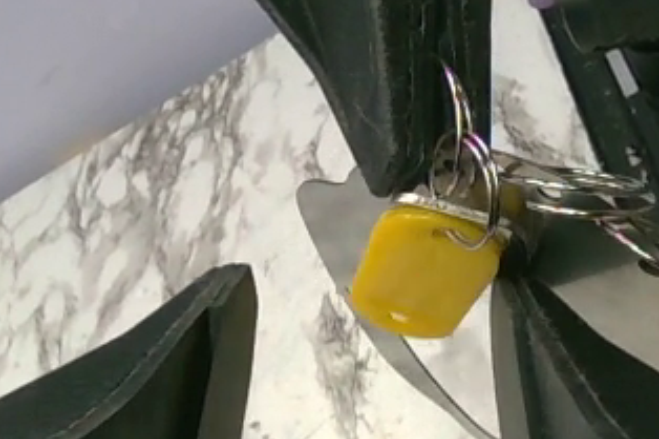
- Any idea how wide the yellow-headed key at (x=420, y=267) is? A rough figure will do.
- Roughly 2 centimeters
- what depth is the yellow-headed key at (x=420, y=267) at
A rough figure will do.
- Roughly 13 centimeters
